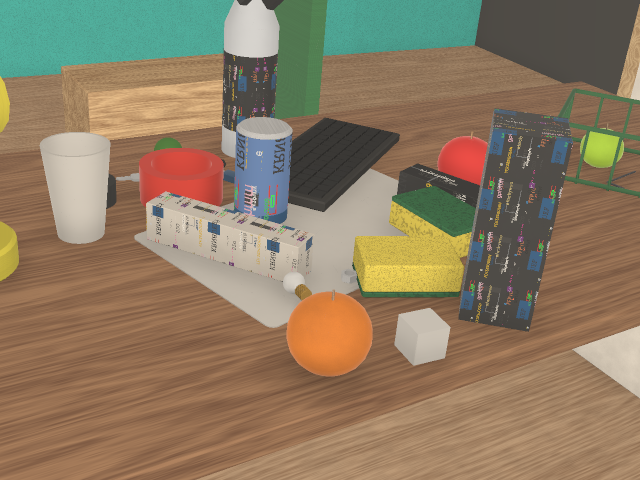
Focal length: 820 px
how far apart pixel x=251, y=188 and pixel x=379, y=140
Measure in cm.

34.0

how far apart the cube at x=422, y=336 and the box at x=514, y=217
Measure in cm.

14.6

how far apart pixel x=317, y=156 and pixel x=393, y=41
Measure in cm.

408.1

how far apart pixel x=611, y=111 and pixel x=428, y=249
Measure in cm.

79.7

